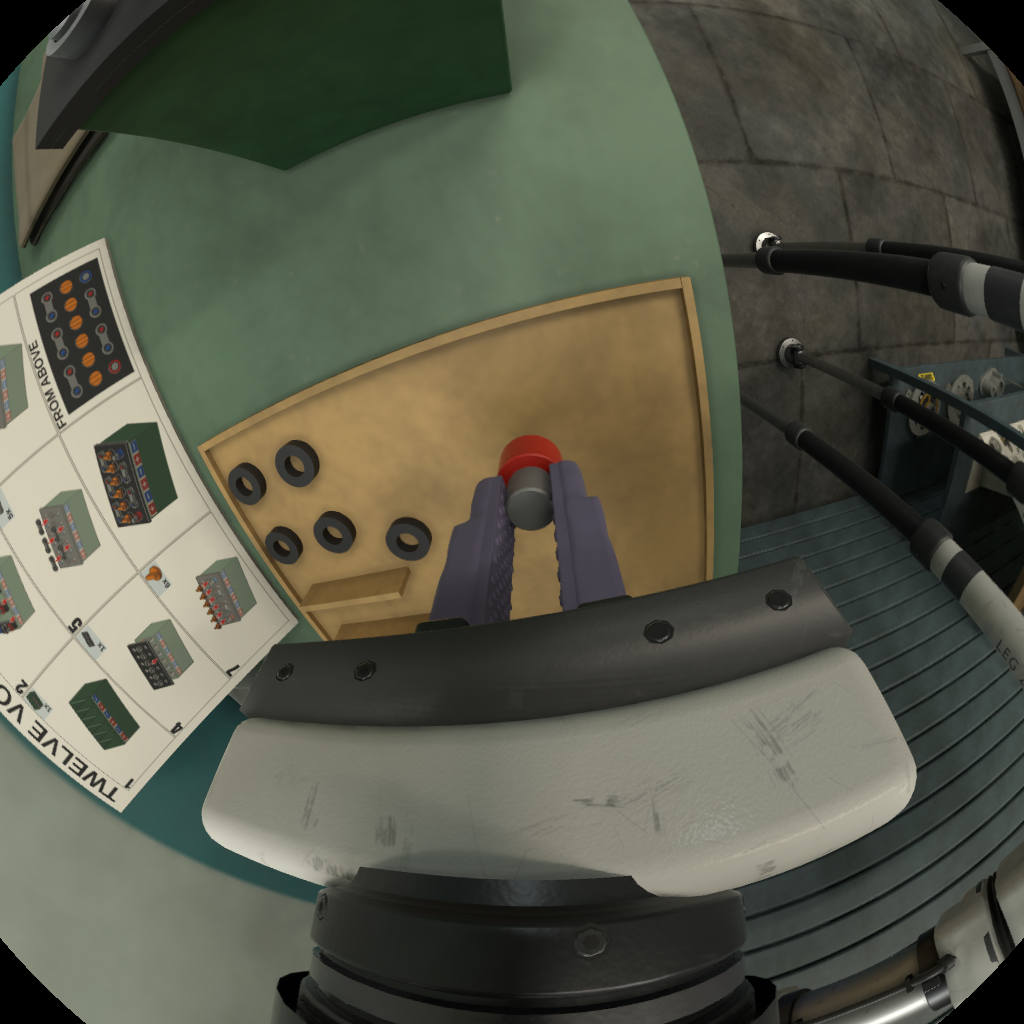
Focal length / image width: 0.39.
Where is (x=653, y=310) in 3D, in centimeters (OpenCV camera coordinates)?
(7.9, -11.3, 19.7)

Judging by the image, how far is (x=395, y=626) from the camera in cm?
32.4

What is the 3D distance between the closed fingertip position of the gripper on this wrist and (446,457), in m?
0.114

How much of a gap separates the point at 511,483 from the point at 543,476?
12mm

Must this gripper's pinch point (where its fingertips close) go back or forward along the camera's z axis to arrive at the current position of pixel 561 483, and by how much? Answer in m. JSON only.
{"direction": "back", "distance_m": 0.023}

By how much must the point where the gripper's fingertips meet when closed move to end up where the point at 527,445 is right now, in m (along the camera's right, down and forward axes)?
(-0.001, -0.018, 0.001)

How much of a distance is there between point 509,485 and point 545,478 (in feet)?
0.044

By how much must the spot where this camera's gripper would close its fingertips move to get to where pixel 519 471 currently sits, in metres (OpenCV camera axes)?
(-0.005, -0.007, -0.005)

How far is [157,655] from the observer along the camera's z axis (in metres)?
0.236

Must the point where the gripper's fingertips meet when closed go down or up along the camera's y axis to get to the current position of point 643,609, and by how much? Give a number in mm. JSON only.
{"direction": "down", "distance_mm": 23}

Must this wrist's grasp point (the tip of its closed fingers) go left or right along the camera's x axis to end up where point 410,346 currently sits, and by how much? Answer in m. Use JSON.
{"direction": "left", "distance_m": 0.065}

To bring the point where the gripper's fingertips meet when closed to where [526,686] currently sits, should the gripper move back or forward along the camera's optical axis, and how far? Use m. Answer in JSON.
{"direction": "back", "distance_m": 0.097}

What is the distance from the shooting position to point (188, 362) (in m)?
0.223

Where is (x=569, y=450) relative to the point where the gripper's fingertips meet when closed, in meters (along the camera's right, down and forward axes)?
(0.028, -0.030, 0.093)

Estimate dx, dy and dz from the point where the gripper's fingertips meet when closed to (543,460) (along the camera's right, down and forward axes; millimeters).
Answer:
(4, -11, -5)

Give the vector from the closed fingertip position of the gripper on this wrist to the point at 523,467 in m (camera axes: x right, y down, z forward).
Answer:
(-0.003, -0.009, -0.003)

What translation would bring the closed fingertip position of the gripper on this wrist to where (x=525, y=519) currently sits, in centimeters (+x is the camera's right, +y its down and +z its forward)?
(-0.3, 1.0, -1.2)

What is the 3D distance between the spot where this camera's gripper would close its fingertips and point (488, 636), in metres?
0.092

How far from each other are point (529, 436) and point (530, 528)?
4.2 centimetres

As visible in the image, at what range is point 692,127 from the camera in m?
0.612
